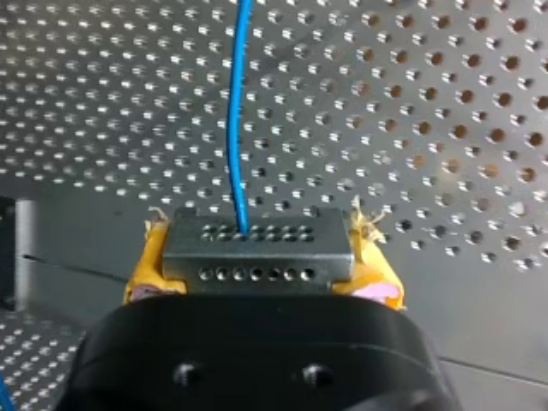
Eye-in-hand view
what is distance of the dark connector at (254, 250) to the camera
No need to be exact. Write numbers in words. eleven centimetres
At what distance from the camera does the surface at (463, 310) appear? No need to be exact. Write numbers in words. thirty-two centimetres
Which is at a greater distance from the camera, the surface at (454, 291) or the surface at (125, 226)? the surface at (125, 226)
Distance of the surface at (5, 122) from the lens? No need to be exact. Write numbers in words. forty-two centimetres
